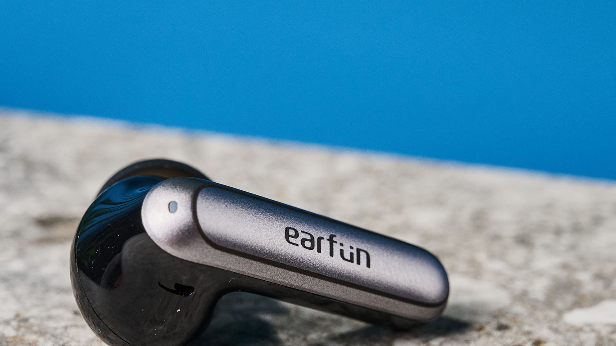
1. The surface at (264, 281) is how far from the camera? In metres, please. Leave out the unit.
0.092
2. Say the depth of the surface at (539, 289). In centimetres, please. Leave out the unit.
11.5
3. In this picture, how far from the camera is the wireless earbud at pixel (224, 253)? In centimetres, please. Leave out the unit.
8.9
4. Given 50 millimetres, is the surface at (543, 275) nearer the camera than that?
no
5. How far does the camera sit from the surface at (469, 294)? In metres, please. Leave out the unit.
0.114
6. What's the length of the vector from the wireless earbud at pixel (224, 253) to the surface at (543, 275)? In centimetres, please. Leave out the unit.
4.5
